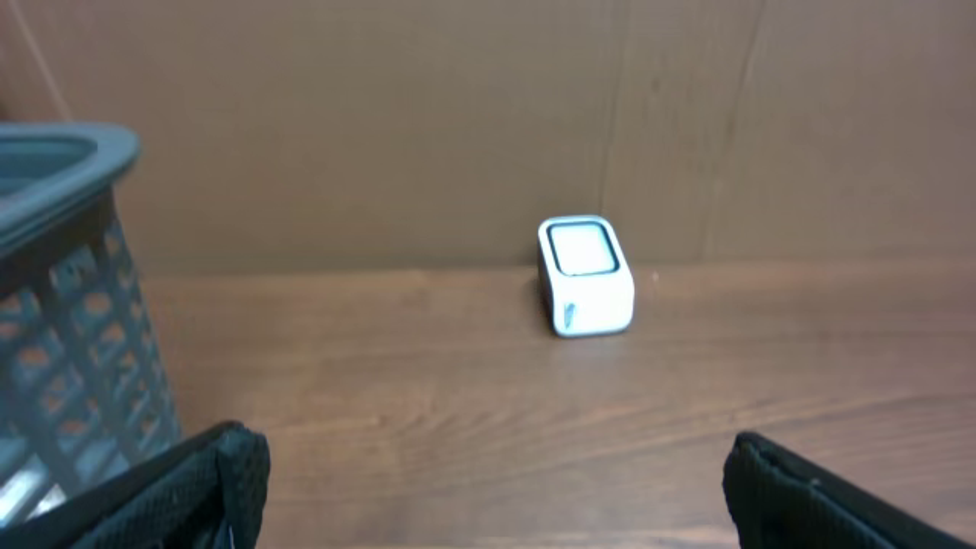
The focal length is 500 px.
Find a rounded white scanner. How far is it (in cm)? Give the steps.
Pixel: (584, 273)
Endpoints: (579, 215), (591, 335)
Span in pixels = sqrt((591 - 579)^2 + (335 - 215)^2) = 121 px
Physical span: about 14.4 cm
Depth = focal length * physical span / span in pixels = 500 * 14.4 / 121 = 59.5 cm
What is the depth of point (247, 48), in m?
0.547
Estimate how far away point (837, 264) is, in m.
0.674
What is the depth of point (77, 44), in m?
0.548
